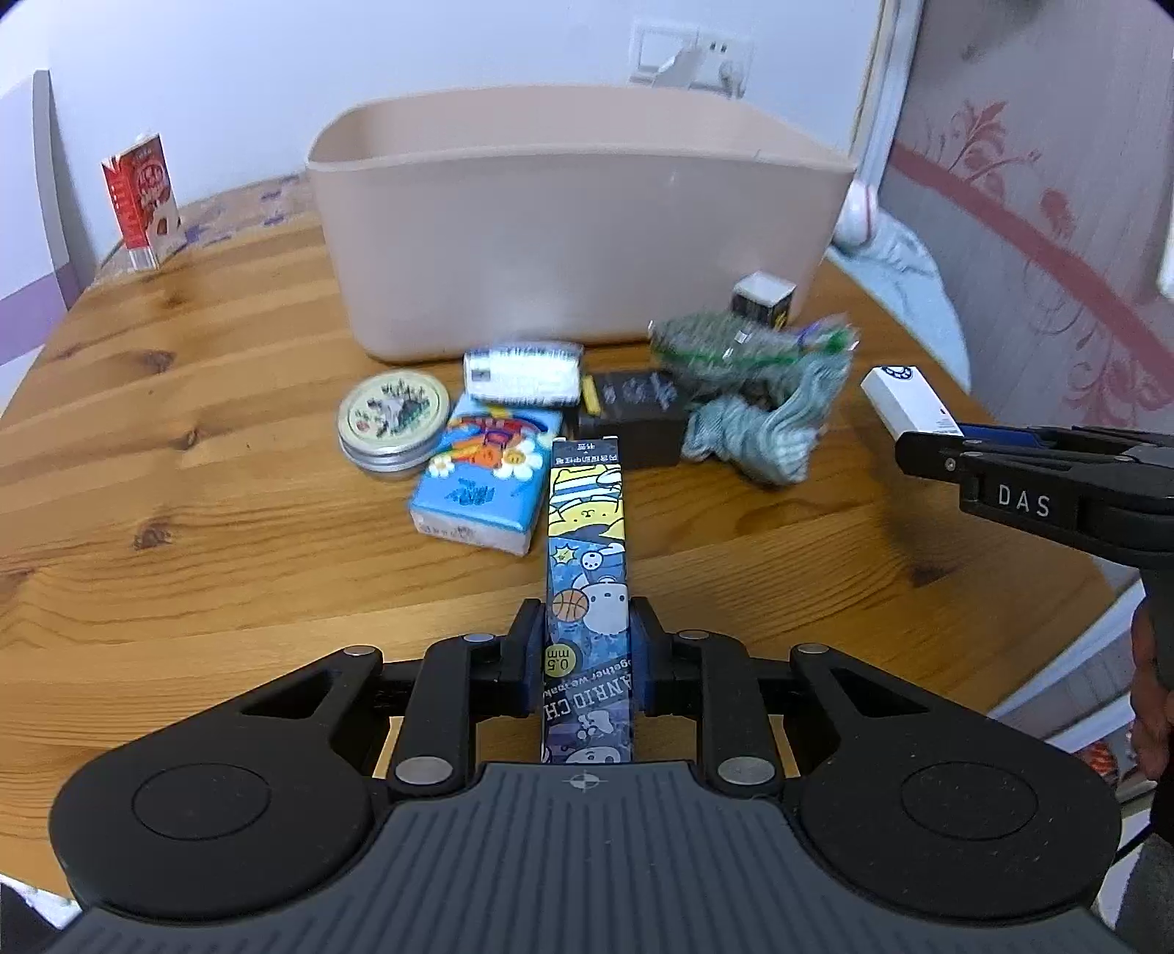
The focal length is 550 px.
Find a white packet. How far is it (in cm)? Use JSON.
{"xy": [525, 371], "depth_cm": 21.7}
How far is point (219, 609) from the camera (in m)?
0.184
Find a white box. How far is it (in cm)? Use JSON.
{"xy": [910, 401], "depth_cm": 21.9}
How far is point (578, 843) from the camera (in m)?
0.049
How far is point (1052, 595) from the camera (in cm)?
20.8
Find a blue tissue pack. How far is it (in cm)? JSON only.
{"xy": [489, 470], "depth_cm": 21.2}
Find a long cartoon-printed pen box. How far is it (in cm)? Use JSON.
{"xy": [588, 544], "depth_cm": 16.1}
